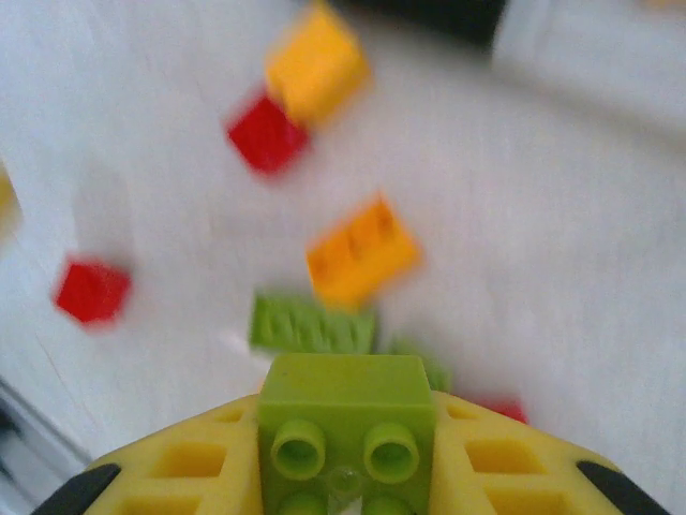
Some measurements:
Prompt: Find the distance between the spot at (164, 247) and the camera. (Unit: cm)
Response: The range from the camera to the spot at (164, 247) is 24.9 centimeters.

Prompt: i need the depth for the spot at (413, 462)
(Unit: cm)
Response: The estimated depth of the spot at (413, 462) from the camera is 6.3 centimeters.

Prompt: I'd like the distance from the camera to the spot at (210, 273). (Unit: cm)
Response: The spot at (210, 273) has a depth from the camera of 24.0 centimeters.

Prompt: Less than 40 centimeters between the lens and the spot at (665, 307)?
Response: yes

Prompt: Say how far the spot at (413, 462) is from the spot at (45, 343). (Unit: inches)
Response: distance from the spot at (413, 462) to the spot at (45, 343) is roughly 11.6 inches

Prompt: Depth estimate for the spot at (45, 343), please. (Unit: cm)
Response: From the lens, the spot at (45, 343) is about 27.4 centimeters away.

